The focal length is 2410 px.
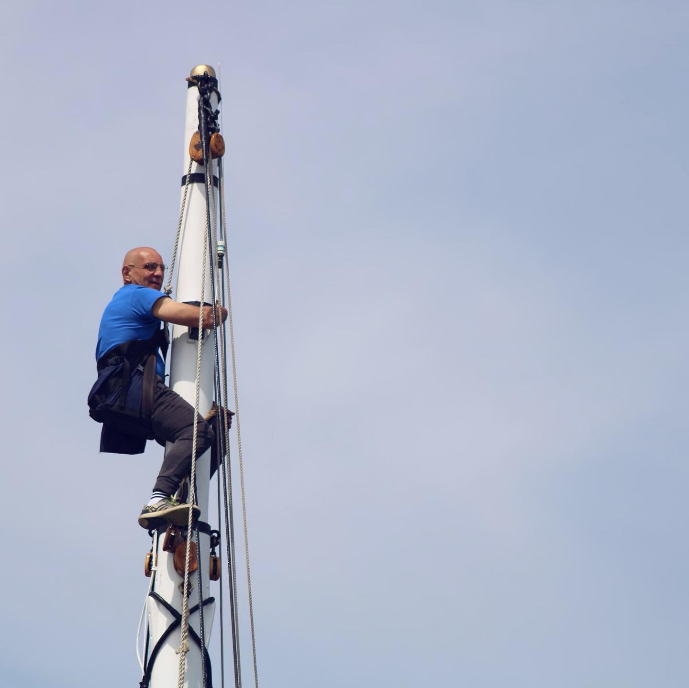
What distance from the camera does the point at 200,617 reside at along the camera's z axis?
17203 mm

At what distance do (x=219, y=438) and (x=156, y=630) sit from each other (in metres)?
2.12

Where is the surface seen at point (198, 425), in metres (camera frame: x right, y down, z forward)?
(-1.10, 0.61, 18.17)

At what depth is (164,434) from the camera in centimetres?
1828

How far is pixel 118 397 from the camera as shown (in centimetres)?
1844

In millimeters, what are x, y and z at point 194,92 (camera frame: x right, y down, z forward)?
(-1306, -2183, 20937)

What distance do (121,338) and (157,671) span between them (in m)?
2.97

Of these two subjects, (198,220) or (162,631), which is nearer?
(162,631)

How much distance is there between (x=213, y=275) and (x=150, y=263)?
53 cm

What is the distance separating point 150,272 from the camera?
19.3 metres

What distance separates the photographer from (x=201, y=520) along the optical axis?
59.1 ft

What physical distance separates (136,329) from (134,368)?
310 millimetres

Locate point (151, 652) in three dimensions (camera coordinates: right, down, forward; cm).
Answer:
(-137, 219, 1709)

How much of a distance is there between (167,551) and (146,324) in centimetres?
221

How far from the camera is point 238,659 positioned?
18.0 meters

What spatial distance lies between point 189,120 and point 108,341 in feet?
9.29

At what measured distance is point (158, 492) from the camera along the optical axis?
57.4ft

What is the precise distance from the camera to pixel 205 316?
1894 cm

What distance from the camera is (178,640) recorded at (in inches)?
671
